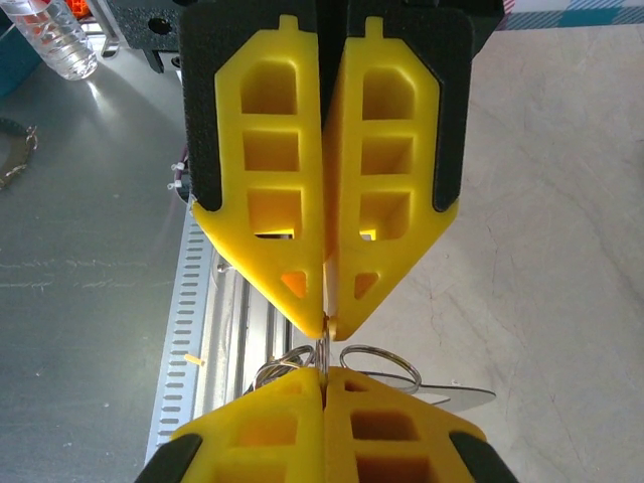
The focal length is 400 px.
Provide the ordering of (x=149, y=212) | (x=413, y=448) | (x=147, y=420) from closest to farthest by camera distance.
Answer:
(x=413, y=448), (x=147, y=420), (x=149, y=212)

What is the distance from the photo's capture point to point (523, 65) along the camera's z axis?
1.881 ft

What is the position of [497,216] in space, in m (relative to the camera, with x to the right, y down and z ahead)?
(0.214, -0.031, 0.468)

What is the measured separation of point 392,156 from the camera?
0.086m

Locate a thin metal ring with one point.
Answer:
(322, 352)

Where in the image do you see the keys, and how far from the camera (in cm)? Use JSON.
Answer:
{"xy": [458, 395], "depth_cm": 38.5}

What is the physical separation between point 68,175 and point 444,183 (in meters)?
0.575

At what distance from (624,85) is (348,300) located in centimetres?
66.9

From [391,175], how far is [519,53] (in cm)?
63.8

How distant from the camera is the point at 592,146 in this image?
0.505 m

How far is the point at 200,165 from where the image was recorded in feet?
0.252

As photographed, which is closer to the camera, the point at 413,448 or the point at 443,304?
the point at 413,448

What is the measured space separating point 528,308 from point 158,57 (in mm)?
428

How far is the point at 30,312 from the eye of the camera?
44.3 cm

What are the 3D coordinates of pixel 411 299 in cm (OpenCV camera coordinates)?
(10.2, 6.1, 43.0)

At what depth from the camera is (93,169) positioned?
527 mm

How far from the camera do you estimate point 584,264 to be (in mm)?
437

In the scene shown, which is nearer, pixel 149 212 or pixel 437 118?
pixel 437 118

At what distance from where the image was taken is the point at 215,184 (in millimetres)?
77
